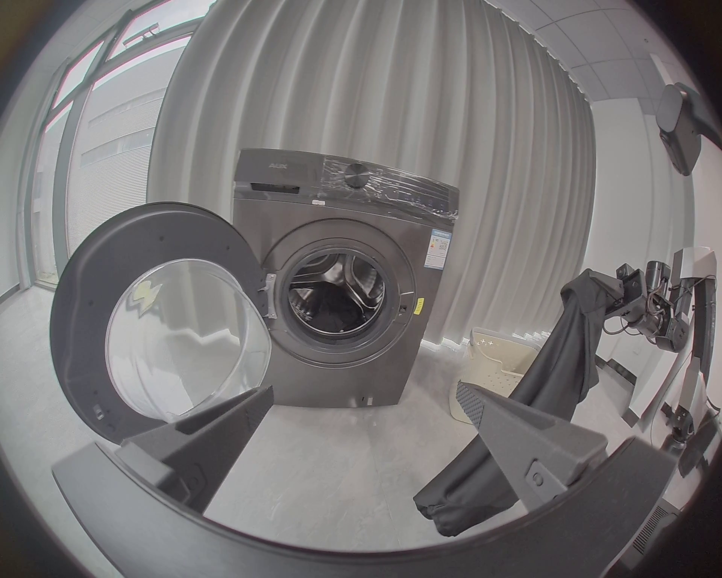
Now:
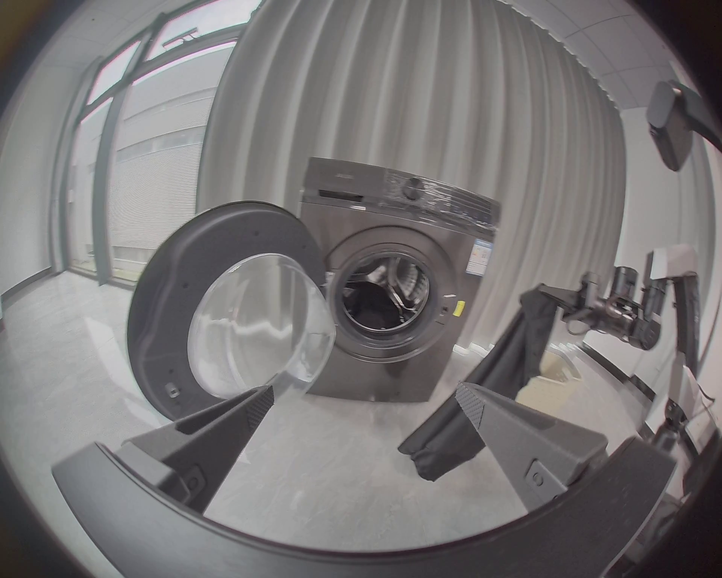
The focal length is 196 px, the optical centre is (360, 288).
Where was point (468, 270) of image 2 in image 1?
[427, 264]
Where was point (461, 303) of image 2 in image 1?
[421, 300]
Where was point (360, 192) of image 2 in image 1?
[296, 182]
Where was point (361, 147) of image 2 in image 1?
[313, 137]
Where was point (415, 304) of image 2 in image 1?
[377, 302]
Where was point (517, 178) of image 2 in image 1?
[481, 166]
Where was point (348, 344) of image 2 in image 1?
[301, 350]
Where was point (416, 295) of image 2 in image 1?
[378, 292]
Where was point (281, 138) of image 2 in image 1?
[229, 134]
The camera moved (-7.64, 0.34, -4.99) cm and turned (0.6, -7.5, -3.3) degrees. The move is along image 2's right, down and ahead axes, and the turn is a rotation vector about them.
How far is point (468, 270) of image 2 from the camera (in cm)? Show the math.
Match in image 1: (427, 264)
Lens distortion: too large to triangulate
Depth by eye ~ 55.4 cm
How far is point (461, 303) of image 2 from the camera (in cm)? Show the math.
Match in image 1: (421, 300)
Lens distortion: too large to triangulate
Depth by eye ~ 59.2 cm
